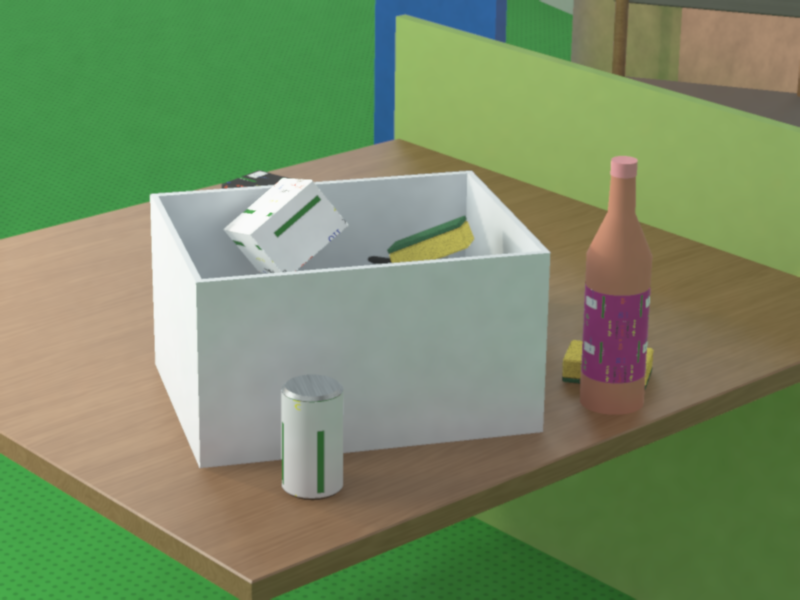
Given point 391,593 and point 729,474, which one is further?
point 391,593

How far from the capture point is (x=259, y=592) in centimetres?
218.4

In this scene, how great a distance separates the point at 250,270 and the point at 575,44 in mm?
2235

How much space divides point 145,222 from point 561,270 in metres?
0.617

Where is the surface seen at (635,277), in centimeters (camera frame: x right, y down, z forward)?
(27.0, -2.6, 249.9)

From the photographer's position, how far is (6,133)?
560.9cm

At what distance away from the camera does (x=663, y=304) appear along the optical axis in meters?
2.888

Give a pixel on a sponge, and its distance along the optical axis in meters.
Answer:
(433,242), 2.529 meters

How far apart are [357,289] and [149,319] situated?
51.4 cm

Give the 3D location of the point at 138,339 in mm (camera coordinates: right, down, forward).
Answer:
(-330, 50, 2752)

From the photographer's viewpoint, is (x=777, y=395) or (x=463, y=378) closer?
(x=463, y=378)

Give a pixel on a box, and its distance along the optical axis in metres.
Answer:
(286,226), 2.471 metres

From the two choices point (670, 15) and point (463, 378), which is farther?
point (670, 15)

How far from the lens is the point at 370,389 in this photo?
243.2cm

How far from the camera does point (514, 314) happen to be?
2446mm

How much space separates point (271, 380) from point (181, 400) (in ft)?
0.503

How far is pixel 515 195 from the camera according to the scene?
3298mm

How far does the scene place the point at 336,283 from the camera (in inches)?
93.49

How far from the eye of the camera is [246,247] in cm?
256.1
